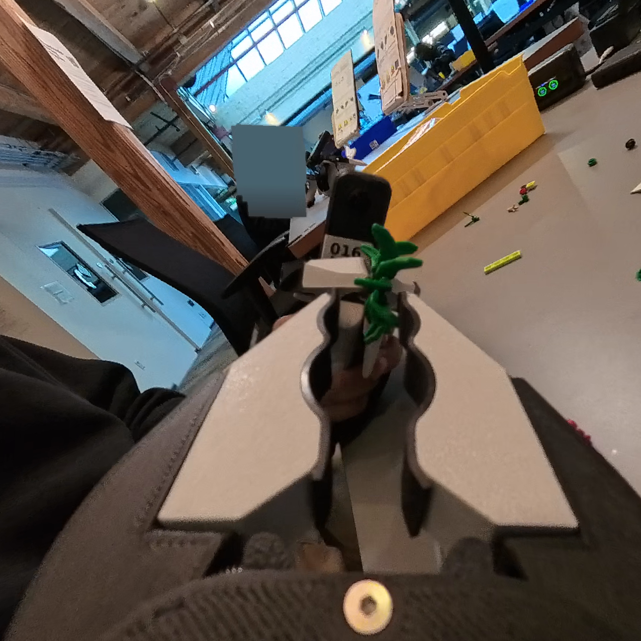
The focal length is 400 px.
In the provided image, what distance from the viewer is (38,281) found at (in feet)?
13.252

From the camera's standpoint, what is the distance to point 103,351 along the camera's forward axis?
13.516ft

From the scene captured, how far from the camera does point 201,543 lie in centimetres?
6.2

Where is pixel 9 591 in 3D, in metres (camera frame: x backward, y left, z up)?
(-0.196, 0.136, -0.122)

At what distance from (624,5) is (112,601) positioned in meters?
0.871

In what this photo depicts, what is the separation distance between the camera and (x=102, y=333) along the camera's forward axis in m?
4.273

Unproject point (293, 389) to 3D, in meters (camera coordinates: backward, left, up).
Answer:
(-0.090, 0.005, -0.015)

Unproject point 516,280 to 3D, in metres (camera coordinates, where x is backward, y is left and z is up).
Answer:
(-0.288, -0.150, 0.030)

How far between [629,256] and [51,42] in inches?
91.95

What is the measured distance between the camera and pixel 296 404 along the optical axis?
86 mm

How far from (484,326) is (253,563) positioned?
24.9cm

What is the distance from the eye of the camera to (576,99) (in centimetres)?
55.3

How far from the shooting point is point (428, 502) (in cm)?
6.9

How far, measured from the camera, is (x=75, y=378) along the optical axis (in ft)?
1.315

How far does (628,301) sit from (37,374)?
41.8 centimetres

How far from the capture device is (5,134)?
494.8 cm
